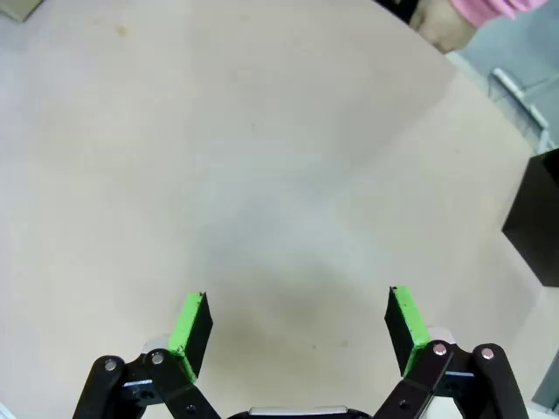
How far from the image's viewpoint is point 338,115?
266mm

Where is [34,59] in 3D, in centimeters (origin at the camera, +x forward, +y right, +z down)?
(23.6, -26.2, -16.8)

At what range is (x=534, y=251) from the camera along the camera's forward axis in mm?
253

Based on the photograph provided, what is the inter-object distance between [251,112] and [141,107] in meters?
0.097

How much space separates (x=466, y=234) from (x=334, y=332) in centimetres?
15.9

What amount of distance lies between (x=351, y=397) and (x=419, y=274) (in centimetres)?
12.5

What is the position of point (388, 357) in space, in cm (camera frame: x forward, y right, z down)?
(25.0, 9.6, 12.4)

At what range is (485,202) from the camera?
27.7 centimetres

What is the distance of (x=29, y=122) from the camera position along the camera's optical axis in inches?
9.10

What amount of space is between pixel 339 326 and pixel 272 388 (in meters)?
0.076

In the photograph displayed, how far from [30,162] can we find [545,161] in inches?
20.91

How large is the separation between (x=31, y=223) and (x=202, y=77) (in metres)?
0.204

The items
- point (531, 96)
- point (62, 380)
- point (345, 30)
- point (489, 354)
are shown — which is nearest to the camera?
point (489, 354)

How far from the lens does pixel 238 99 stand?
0.842 ft

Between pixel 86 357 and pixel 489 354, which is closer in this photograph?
pixel 489 354

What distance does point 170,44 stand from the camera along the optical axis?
255 mm

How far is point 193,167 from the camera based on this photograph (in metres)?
0.247

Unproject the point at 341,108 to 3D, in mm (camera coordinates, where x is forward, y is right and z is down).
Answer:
(267, 55, -95)

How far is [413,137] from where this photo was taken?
273 mm

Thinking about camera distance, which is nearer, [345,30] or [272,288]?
[272,288]

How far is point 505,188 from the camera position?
0.283 metres

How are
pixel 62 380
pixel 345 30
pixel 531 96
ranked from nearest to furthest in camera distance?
1. pixel 62 380
2. pixel 345 30
3. pixel 531 96
